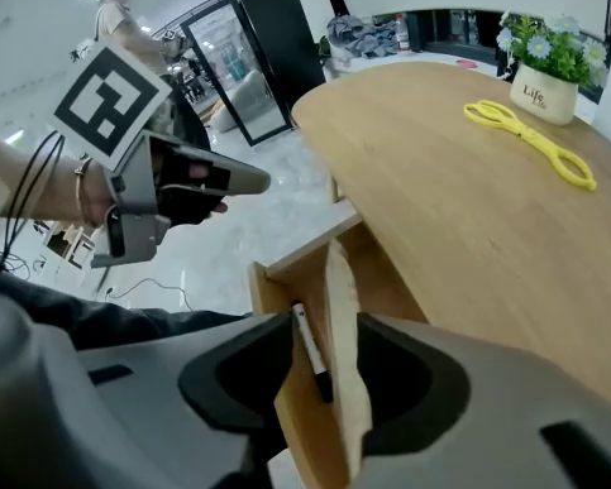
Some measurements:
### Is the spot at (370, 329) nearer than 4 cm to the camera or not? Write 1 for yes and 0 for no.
0

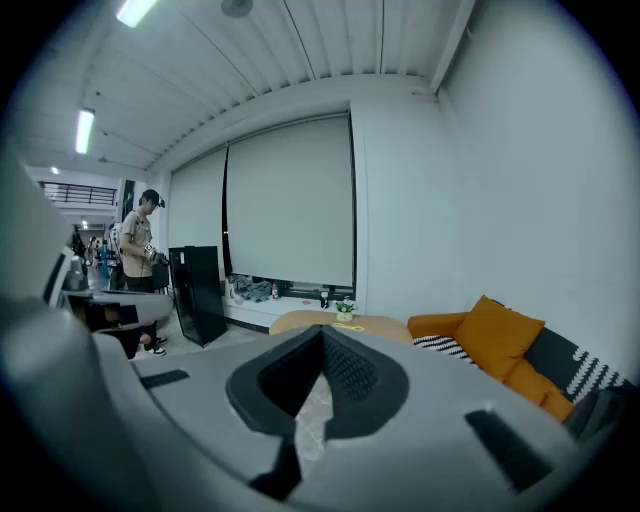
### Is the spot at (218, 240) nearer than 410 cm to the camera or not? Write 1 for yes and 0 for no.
1

